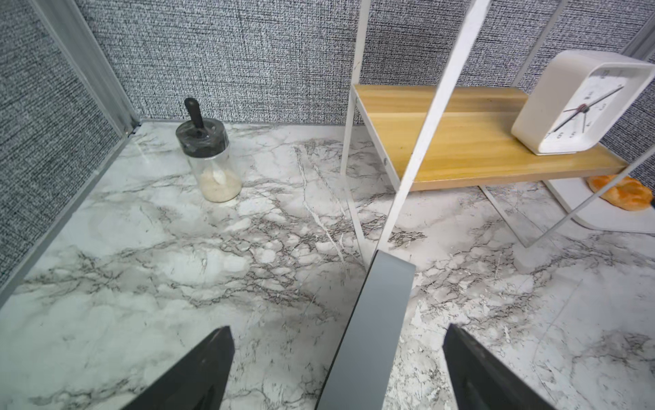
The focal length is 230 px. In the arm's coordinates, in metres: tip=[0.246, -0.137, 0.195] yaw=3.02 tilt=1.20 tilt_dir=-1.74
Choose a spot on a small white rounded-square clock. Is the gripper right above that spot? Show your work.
Small white rounded-square clock: at (590, 84)
Spot straight below the gripper: (315, 390)
Error right in the picture: about 0.236 m
Error up in the picture: about 0.198 m
Picture right, in the arm's axes = (cos(yaw), sin(yaw)) = (cos(3.02), sin(3.02)) = (-0.993, 0.121)
Picture up, in the arm's axes = (-sin(yaw), cos(yaw)) = (-0.121, -0.993)
Move = error right * picture right + error up * picture up = 0.236 * (-0.993, 0.121) + 0.198 * (-0.121, -0.993) = (-0.258, -0.168) m
New position = tip + move = (0.246, -0.137) + (-0.258, -0.168) = (-0.012, -0.305) m
Distance to move = sqrt((-0.258)^2 + (-0.168)^2) = 0.308 m
Lined up (within 0.02 m)? 0.308 >= 0.02, so no
